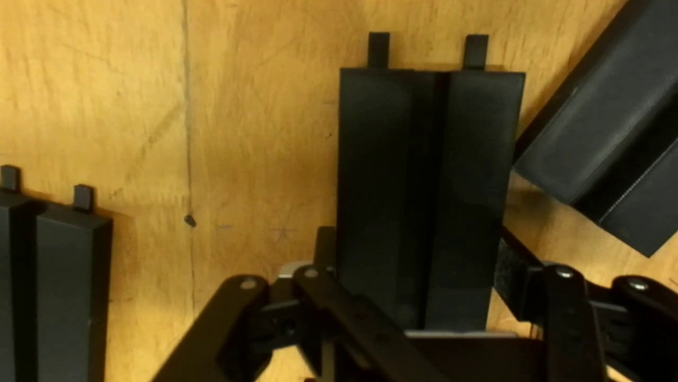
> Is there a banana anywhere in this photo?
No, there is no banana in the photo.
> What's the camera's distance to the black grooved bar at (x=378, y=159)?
0.135 meters.
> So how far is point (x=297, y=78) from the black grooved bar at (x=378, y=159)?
0.048 meters.
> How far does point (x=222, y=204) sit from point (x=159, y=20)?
0.078 meters.
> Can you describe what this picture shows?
A black robotic gripper is positioned around a black grooved part with two small tabs, with similar black parts on either side on a wooden surface.
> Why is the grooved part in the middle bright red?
The grooved part in the middle is actually black, not red.
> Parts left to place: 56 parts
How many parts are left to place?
56 parts
